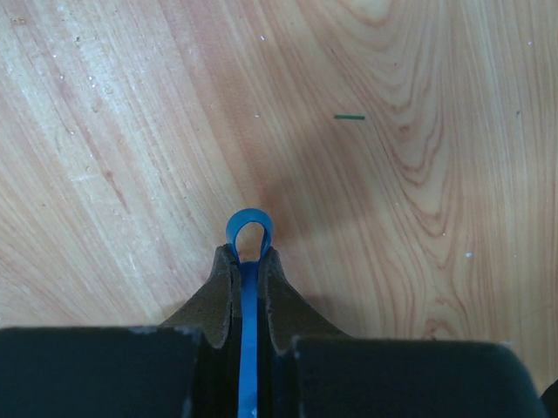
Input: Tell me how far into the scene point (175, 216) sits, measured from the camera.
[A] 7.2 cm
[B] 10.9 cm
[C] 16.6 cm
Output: [C]
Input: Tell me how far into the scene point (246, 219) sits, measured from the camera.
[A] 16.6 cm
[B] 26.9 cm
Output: [A]
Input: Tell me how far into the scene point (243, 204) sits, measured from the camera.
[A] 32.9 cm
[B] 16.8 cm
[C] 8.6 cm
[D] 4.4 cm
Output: [B]
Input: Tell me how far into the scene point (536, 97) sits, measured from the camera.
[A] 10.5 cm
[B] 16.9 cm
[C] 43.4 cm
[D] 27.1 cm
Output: [B]
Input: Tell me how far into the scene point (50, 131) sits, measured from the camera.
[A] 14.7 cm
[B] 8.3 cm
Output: [A]
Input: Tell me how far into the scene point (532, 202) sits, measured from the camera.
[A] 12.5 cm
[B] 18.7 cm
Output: [B]
